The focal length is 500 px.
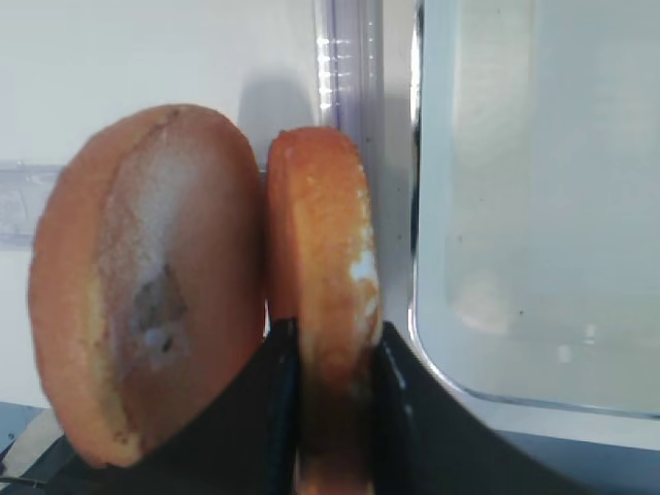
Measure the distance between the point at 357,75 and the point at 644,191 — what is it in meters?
0.096

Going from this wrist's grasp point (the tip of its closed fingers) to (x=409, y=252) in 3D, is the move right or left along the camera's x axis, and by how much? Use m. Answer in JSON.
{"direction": "right", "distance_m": 0.027}

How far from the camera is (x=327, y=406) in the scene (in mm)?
91

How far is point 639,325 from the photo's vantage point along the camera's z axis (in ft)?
0.567

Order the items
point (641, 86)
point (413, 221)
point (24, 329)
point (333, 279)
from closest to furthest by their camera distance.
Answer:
point (333, 279) < point (641, 86) < point (413, 221) < point (24, 329)

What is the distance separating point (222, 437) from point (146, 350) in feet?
0.148

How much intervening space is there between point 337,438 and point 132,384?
0.146ft

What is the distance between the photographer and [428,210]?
0.174m

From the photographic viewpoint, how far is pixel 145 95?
0.603 ft

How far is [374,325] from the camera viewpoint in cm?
9.5

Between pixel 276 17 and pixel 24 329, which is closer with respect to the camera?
pixel 276 17

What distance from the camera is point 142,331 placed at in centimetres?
10.7

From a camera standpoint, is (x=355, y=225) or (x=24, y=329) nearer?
(x=355, y=225)

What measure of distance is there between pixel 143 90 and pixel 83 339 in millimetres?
113

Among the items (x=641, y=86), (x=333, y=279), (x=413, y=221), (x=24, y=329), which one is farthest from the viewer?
(x=24, y=329)

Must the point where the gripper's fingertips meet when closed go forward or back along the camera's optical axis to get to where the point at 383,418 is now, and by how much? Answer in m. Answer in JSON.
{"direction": "back", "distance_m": 0.028}

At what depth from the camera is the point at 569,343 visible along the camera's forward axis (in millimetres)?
181

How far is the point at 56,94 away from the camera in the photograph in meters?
0.192

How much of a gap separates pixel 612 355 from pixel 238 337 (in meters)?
0.128

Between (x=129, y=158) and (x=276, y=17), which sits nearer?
(x=129, y=158)

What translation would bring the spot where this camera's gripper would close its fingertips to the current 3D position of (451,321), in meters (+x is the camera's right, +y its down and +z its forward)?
(0.043, 0.008, 0.067)

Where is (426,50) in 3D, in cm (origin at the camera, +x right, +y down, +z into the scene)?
(2.9, -5.4, 15.5)

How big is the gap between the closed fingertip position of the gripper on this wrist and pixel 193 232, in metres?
0.045

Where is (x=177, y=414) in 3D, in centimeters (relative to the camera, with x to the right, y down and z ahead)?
(-3.6, 4.4, 12.0)

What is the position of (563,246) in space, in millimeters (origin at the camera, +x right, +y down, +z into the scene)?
(77, 7, 169)

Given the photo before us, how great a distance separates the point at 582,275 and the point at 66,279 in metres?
0.154

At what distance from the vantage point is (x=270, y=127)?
17.7cm
